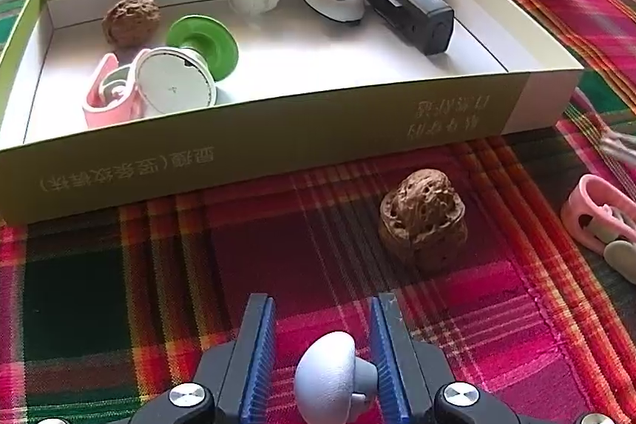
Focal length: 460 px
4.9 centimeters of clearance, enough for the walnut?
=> Yes
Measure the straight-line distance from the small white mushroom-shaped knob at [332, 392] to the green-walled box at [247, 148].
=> Roughly 8.3 centimeters
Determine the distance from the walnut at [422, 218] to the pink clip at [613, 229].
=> Roughly 8.0 centimeters
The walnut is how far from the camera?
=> Roughly 12.7 centimeters
